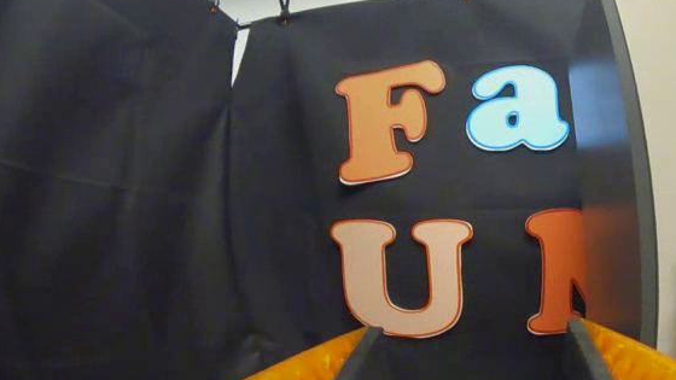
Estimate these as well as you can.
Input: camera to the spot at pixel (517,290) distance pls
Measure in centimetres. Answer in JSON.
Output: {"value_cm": 71.0}
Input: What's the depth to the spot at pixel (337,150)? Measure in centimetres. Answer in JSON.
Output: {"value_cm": 90.7}
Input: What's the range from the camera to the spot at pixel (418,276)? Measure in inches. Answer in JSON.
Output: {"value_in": 31.7}
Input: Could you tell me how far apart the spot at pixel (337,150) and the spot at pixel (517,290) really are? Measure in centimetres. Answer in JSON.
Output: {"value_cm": 53.5}
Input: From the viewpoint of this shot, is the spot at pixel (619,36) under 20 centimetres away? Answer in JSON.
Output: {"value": false}
